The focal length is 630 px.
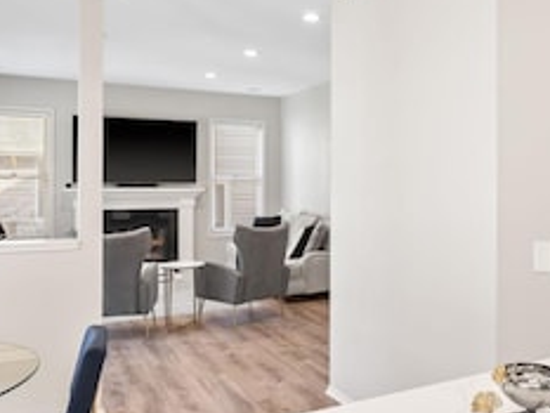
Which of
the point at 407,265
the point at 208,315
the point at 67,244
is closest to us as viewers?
the point at 407,265

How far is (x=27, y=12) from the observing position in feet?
18.1

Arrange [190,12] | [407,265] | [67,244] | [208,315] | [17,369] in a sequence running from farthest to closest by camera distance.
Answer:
[208,315] > [190,12] > [67,244] > [407,265] > [17,369]

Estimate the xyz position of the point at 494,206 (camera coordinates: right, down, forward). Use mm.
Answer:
(927, -1, 2509)

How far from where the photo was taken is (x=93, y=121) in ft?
12.5

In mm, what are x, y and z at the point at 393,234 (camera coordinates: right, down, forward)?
(651, 147, 3319)

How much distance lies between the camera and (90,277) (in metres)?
3.87

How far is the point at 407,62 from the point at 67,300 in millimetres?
2313

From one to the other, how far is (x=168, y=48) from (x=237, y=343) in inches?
117

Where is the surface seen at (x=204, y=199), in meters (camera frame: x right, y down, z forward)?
(-0.93, -0.13, 9.48)

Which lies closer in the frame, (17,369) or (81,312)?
(17,369)

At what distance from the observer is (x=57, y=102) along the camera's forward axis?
8.92 meters

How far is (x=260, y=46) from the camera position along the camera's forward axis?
6243 millimetres

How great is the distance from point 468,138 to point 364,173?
1008mm

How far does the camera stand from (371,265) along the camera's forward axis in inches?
140

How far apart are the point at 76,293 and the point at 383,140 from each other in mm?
1934

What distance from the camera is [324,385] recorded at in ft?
14.3

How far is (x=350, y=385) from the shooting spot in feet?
12.8

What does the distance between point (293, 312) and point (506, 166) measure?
4.55 m

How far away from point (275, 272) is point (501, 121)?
14.2 ft

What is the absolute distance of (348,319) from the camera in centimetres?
389

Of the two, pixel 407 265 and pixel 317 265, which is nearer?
pixel 407 265

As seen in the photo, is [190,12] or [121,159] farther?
[121,159]
